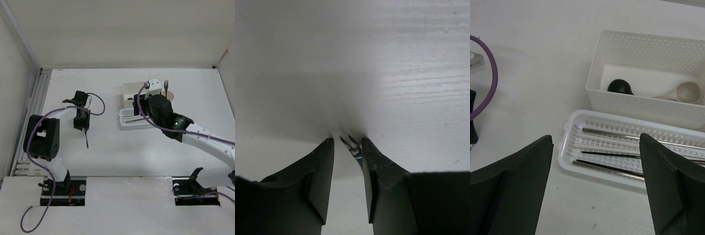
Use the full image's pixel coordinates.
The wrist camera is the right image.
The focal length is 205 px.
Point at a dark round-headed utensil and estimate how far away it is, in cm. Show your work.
Pixel: (620, 86)
Opposite edges: (609, 85), (630, 87)
Size in pixels = √((630 − 609)² + (87 − 85)²) = 21 px
Physical size ≈ 4.1 cm
Distance from the camera = focal length × physical size / size in pixels = 205 × 4.1 / 21 = 40.0 cm
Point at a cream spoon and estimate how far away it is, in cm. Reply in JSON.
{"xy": [686, 92], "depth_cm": 37.6}
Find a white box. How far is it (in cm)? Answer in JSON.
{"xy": [659, 53], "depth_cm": 37.9}
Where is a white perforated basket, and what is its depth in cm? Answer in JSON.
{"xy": [566, 149], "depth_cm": 34.7}
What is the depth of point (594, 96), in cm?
33.0
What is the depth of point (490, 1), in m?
0.545
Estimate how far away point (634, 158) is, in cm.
35.9
